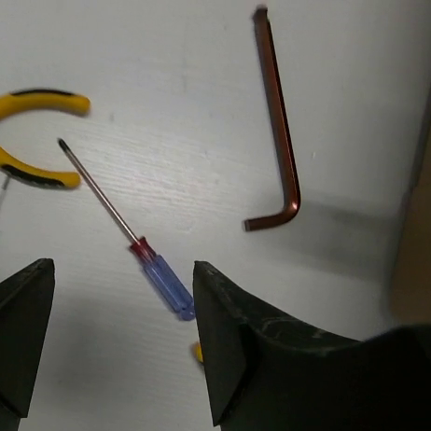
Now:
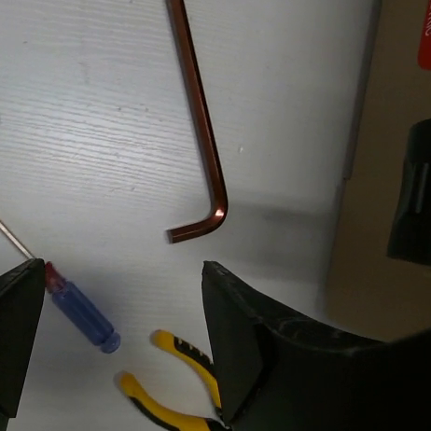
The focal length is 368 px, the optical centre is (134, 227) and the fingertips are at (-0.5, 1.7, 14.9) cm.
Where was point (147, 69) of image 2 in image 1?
[235, 84]
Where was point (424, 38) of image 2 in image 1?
out of view
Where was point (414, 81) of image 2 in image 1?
out of view
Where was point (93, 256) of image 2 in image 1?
[180, 235]
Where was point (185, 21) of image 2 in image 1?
[271, 46]
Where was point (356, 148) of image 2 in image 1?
[423, 159]
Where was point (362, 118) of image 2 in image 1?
[429, 133]
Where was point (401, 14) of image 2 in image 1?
out of view
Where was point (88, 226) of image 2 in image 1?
[177, 209]
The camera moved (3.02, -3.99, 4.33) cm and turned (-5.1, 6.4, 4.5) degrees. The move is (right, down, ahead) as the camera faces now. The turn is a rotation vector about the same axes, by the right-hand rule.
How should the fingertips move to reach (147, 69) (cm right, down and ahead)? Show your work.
Same point in image 1: (235, 84)
Lens distortion: small
Corrected for the turn = (235, 84) rotated by (5.1, -6.4, -4.5) degrees = (182, 43)
Parallax in x = 182 - 147 = 35 px
Pixels from centre = 182 - 134 = 48 px
Depth = (focal length * move right - pixels from centre * move ahead) / parallax = (368 * 3.02 - 48 * 4.33) / 35 = (1111.36 - 207.84) / 35 = 903.52 / 35 = 25.8 cm
Right of the camera = (x - centre x) * depth / focal length = (147 - 134) * 25.8 / 368 = 0.9 cm
Down from the camera = (y - centre y) * depth / focal length = (69 - 227) * 25.8 / 368 = -11.1 cm
From the fingertips = (right, down, depth) - fingertips = (0.9, -11.1, 25.8) - (-0.5, 1.7, 14.9) = (1.4, -12.8, 10.9) cm
Would the fingertips close on that exact spot? no
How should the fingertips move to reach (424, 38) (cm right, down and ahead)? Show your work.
Same point in image 1: out of view, so can't triangulate
Estimated depth ≈ 22.4 cm
Right of the camera ≈ 17.9 cm
Down from the camera ≈ -11.6 cm
From the fingertips = (right, down, depth) - fingertips = (17.9, -11.6, 22.4) - (-0.5, 1.7, 14.9) = (18.4, -13.3, 7.5) cm
Would the fingertips close on that exact spot? no
